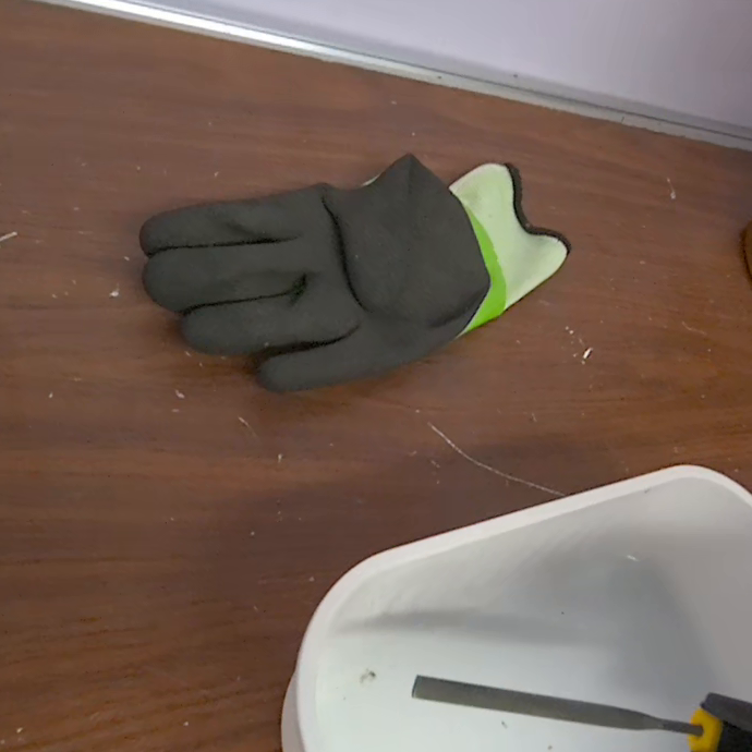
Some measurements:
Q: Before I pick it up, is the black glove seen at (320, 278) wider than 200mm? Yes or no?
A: No
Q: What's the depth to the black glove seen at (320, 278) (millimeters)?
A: 347mm
